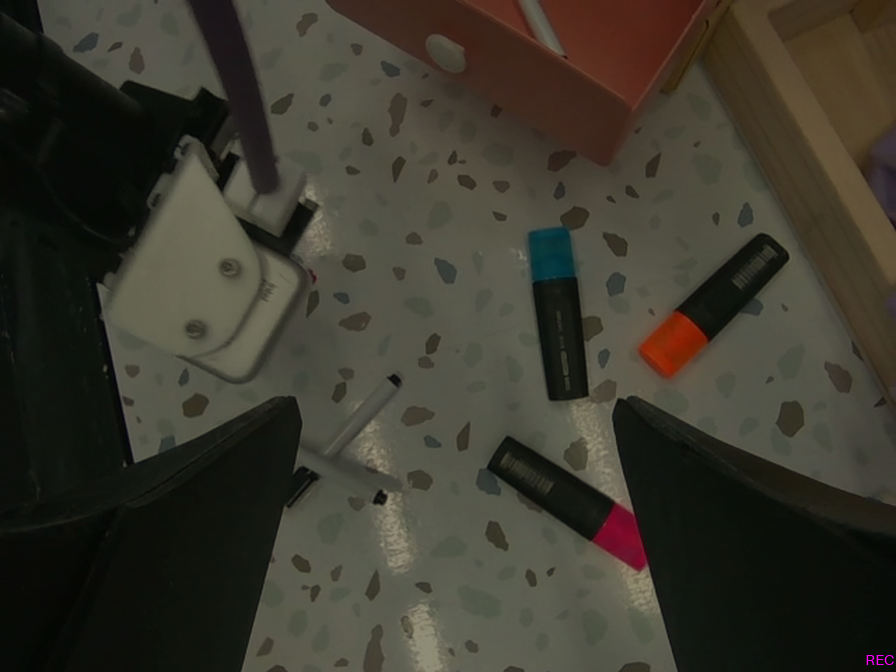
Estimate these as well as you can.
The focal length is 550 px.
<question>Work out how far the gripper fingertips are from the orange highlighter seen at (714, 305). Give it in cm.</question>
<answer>roughly 23.3 centimeters</answer>
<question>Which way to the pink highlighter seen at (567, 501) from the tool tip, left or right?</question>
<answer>right</answer>
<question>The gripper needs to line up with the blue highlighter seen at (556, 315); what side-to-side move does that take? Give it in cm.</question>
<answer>5.9 centimeters to the right</answer>
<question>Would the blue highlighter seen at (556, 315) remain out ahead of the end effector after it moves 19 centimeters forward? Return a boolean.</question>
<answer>false</answer>
